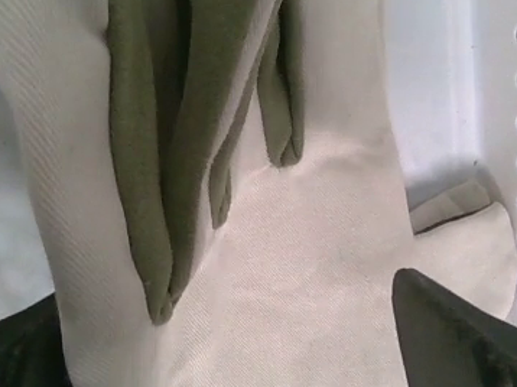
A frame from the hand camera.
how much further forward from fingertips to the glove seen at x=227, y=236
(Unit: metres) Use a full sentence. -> Moving straight along its axis, the tool tip reaches the level of the glove seen at x=227, y=236 after 0.020 metres.
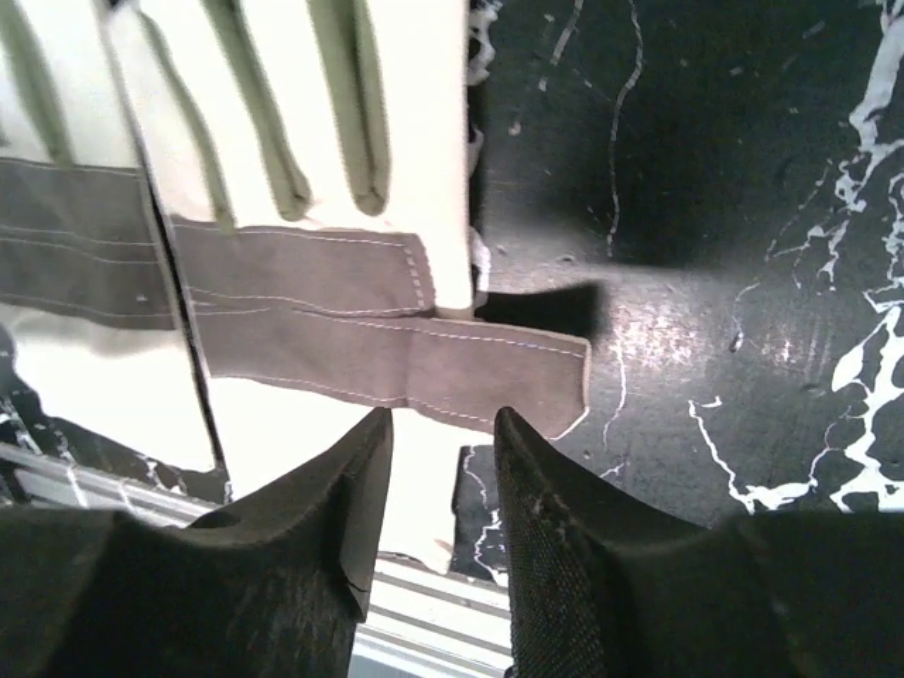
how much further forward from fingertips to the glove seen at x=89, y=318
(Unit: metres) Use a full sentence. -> Moving straight along its axis, the tool tip reaches the level of the glove seen at x=89, y=318 after 0.103 metres.
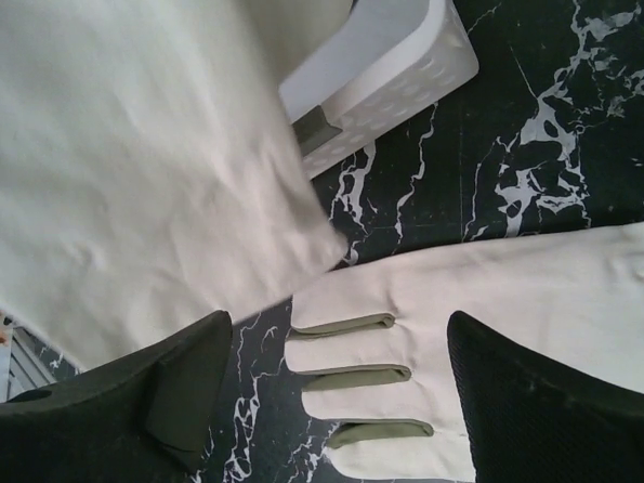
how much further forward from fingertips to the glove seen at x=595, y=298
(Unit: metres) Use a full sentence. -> Moving straight along its axis, the tool tip reaches the level of the glove seen at x=595, y=298 after 0.033 metres.
